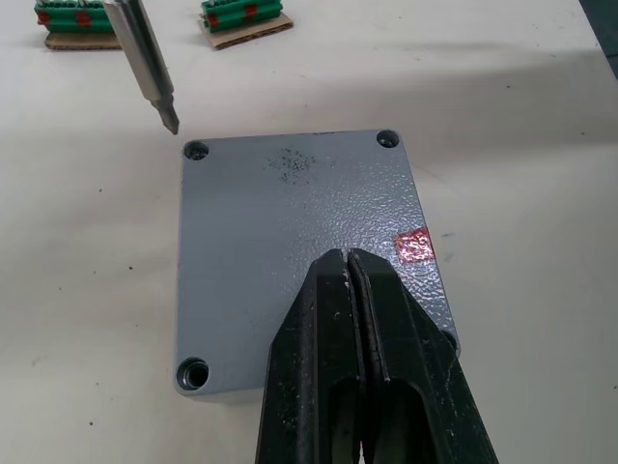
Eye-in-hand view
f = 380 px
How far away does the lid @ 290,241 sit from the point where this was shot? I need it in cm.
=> About 10.7 cm
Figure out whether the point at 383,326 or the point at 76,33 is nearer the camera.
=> The point at 383,326
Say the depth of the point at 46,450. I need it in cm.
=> About 12.3 cm
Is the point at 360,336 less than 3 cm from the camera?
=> No
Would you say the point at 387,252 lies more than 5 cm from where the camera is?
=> Yes
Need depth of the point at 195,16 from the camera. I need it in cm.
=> About 23.0 cm
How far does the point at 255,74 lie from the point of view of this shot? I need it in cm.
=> About 21.0 cm
